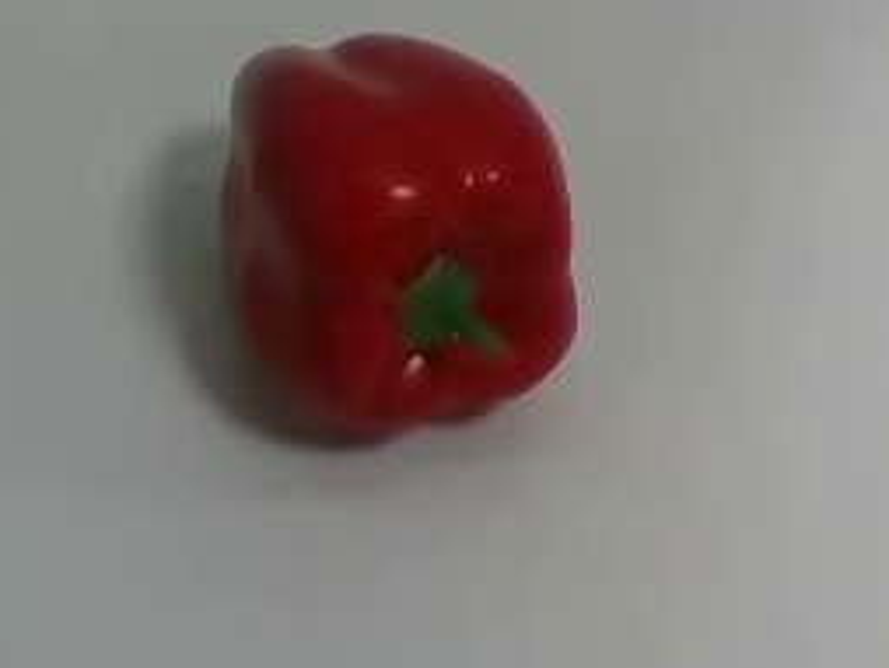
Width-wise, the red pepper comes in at 72 mm.
